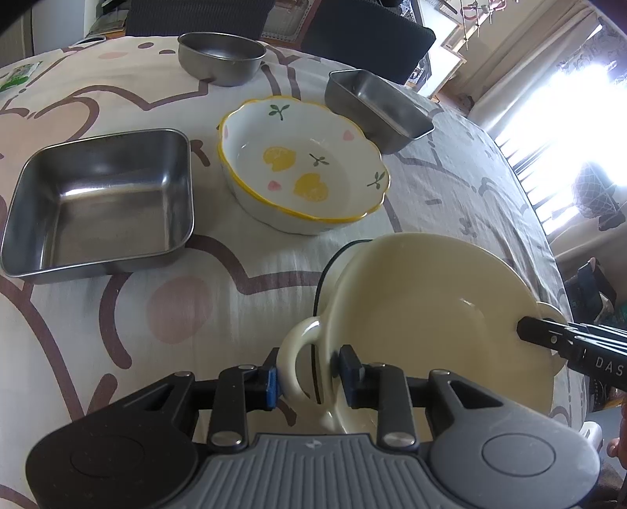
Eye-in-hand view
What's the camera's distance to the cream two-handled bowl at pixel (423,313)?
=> 19.7 centimetres
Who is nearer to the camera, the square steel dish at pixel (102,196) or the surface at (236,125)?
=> the square steel dish at pixel (102,196)
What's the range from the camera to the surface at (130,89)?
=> 22.7 centimetres
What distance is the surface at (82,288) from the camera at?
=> 15.3 centimetres
